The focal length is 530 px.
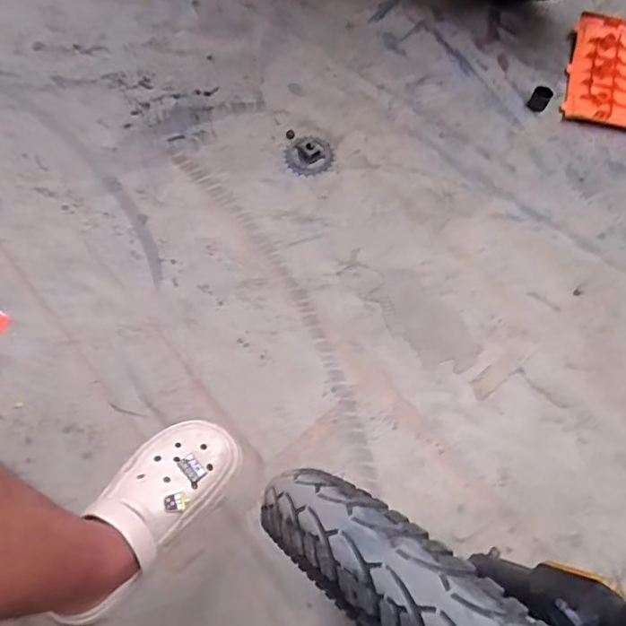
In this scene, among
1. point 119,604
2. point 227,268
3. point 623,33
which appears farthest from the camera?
point 623,33

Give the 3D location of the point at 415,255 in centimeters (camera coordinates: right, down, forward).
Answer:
(16.4, -9.2, 85.1)

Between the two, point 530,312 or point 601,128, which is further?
point 601,128

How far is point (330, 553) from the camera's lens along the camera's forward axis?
0.36 metres

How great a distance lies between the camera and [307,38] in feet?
3.52

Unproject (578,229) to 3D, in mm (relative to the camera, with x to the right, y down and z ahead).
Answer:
(442, -139, 887)

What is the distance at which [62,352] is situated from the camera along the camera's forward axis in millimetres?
759

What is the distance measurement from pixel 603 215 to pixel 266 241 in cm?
56.6

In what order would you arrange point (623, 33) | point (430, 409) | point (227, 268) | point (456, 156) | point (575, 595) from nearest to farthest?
point (575, 595), point (430, 409), point (227, 268), point (456, 156), point (623, 33)

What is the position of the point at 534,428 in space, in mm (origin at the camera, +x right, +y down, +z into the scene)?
(310, 161, 747)

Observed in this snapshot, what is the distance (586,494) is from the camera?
27.97 inches

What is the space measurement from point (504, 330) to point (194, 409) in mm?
471

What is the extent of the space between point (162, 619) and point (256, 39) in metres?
1.00

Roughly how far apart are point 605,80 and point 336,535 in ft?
3.40

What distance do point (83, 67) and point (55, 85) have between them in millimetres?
66

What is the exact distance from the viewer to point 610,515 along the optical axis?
2.304 feet

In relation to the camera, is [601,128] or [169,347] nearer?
[169,347]

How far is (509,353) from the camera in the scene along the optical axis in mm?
791

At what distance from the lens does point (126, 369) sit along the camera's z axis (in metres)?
0.75

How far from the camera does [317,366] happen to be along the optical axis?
77.6cm

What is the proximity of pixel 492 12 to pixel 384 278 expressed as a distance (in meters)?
0.66

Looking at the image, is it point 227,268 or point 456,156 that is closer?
point 227,268

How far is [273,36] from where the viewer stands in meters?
1.07
